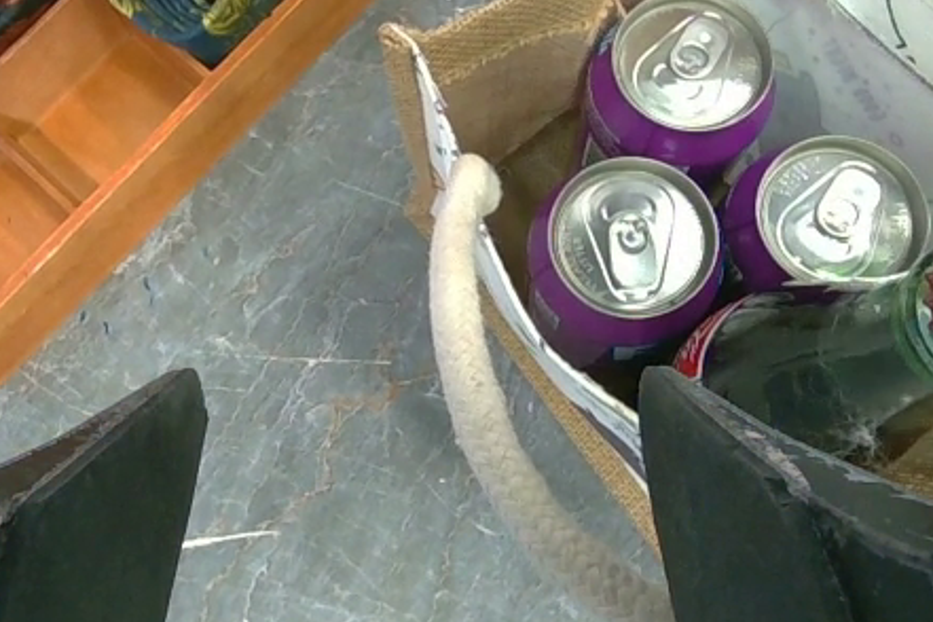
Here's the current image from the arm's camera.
Query: What's the z-distance of the canvas bag at x=879, y=62 from the camera?
Result: Looks like 267 millimetres.
Query: In this image, is the purple Fanta can at x=625, y=273 narrower than 30 millimetres? Return a boolean.
Result: false
Query: How far is it from the purple Fanta can at x=625, y=273 over to the canvas bag at x=879, y=62?
Result: Straight line: 109 millimetres.
